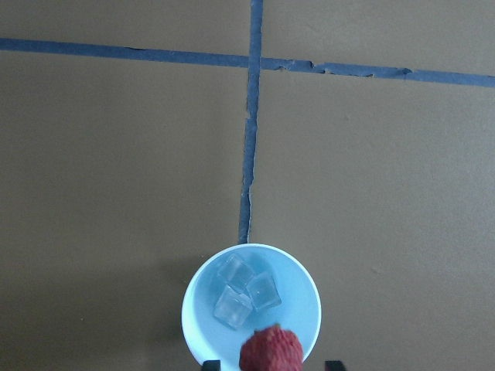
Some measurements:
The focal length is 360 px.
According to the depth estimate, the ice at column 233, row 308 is 26 cm from the camera.
